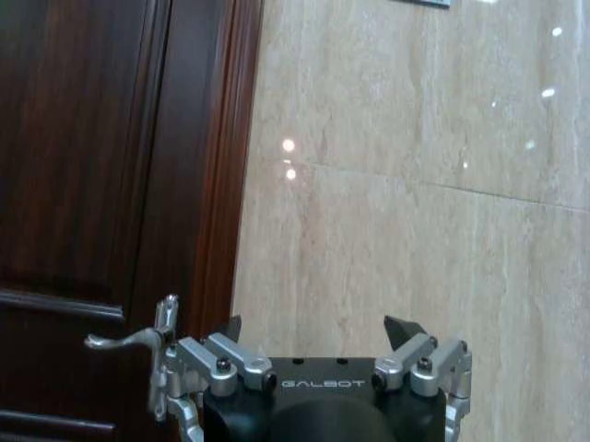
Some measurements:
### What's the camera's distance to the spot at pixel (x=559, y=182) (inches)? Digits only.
16.7

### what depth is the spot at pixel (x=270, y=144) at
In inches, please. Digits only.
16.6

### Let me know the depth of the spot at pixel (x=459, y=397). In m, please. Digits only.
0.149

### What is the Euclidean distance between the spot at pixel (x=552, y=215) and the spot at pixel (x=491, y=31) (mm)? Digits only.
218

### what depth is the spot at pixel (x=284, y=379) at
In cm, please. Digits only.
12.9

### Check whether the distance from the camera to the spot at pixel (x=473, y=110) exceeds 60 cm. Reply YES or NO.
NO

